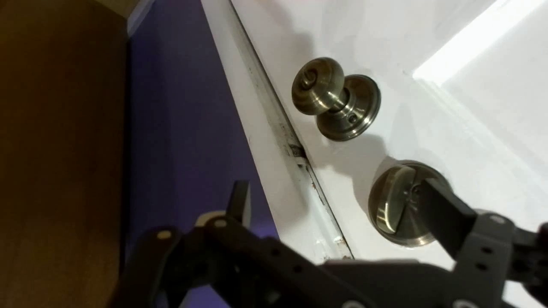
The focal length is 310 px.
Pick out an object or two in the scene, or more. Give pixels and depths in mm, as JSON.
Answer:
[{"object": "lock", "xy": [396, 201], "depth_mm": 225}, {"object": "white door", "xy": [368, 154], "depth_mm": 272}, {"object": "round metal doorknob", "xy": [318, 86], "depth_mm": 257}]

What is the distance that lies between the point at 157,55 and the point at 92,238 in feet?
1.45

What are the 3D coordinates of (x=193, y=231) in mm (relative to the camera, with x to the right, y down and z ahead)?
(-31, 29, 119)

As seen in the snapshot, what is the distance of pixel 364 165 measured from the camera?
0.888 ft

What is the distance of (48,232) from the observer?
0.43 m

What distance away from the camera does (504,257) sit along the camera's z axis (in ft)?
0.29

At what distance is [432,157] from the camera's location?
235 millimetres

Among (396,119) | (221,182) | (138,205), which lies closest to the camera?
(396,119)

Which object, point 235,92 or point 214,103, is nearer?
point 235,92

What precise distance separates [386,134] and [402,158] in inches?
1.09

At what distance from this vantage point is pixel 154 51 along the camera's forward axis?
75.6 centimetres

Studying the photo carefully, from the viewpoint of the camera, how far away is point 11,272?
1.242ft

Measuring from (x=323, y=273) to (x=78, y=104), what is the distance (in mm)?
699

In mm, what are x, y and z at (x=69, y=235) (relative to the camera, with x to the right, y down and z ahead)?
(-297, 115, 452)

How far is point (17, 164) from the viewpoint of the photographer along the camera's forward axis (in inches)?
18.36

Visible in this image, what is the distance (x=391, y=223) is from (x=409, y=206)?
17 millimetres

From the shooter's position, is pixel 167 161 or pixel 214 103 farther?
pixel 167 161

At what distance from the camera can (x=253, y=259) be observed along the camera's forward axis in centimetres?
8.9
